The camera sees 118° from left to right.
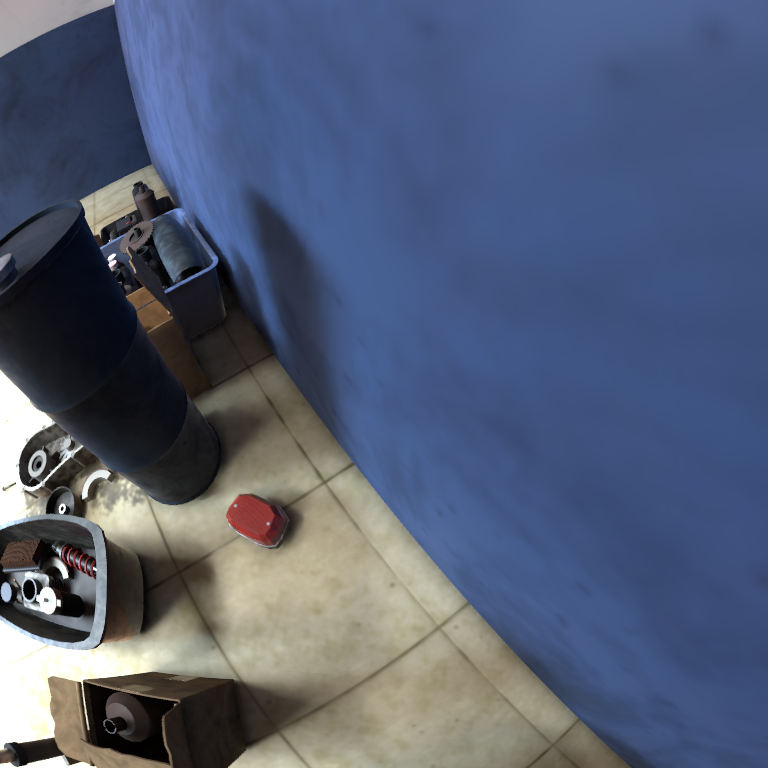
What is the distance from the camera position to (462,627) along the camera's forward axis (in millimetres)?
625

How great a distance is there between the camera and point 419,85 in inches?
6.36

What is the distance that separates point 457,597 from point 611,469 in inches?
23.77

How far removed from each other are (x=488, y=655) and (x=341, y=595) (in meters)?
0.328

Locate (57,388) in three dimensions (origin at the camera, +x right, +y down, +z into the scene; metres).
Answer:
(-0.443, 0.006, 0.368)

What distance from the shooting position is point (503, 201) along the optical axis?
0.169 metres

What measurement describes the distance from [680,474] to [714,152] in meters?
0.155

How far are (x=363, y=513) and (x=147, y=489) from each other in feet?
1.564

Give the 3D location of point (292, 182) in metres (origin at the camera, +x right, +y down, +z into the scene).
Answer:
(-0.100, -0.220, 0.357)

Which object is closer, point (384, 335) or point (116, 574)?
point (384, 335)

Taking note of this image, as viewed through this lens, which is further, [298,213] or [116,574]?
[116,574]

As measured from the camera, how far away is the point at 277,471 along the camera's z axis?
0.812 metres

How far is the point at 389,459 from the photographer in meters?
0.576

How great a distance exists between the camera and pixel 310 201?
34.7 cm

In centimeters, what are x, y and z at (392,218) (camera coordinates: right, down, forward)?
(0.6, -12.2, 25.5)

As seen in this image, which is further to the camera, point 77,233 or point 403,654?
point 403,654

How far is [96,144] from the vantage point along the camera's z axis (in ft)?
5.308

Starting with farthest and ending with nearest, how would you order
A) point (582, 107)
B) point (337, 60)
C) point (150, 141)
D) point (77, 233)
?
point (150, 141) → point (77, 233) → point (337, 60) → point (582, 107)

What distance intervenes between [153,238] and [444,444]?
1175 mm

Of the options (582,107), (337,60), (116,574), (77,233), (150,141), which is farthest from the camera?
(150,141)

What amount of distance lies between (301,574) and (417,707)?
0.368m

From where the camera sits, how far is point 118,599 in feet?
1.625

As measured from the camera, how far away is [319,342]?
0.569m
